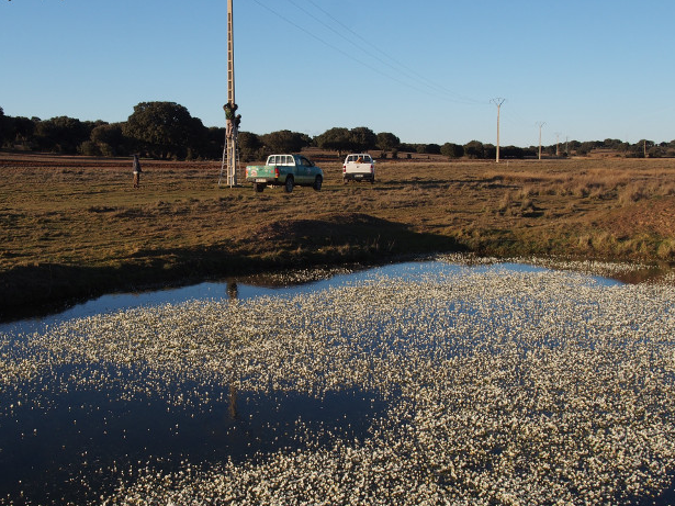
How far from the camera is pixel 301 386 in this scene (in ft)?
33.0

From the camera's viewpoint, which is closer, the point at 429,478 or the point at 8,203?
the point at 429,478

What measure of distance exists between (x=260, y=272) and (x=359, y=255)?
13.6 ft

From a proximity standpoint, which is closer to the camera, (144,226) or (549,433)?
(549,433)

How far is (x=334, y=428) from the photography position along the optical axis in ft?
28.2

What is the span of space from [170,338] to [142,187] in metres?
29.0

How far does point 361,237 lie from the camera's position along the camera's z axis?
977 inches

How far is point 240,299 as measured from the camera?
1625cm

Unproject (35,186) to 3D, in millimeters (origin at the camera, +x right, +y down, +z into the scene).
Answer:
(-18121, -4020, 37791)

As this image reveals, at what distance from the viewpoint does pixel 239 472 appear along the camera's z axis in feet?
24.3

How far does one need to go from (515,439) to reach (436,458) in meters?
1.21

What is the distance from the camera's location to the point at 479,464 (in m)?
7.68

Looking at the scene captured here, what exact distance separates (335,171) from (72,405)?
5478 cm

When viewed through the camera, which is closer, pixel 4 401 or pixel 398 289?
pixel 4 401

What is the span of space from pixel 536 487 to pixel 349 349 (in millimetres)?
5134

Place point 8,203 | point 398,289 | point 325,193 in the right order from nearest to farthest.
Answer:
point 398,289, point 8,203, point 325,193

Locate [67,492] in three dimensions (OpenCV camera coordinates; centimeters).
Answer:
(-298, 264, 698)

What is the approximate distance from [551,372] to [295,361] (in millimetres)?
4255

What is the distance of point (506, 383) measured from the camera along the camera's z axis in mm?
10246

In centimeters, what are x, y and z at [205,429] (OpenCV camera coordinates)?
(-176, 235, 852)

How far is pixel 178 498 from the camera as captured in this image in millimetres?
6831

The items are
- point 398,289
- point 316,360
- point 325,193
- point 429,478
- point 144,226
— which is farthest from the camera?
point 325,193

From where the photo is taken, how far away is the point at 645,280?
19.1 m
